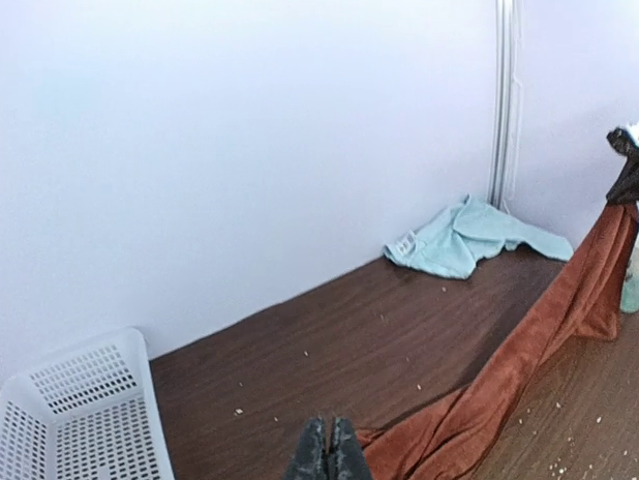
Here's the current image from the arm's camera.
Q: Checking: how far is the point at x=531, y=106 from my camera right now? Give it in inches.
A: 26.8
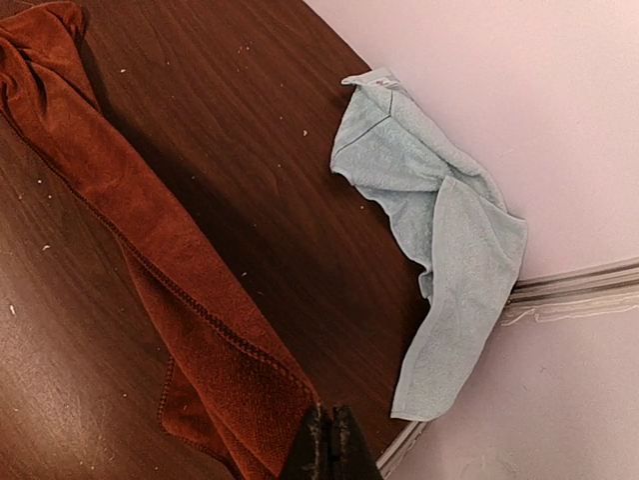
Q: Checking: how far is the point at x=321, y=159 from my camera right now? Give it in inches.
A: 14.7
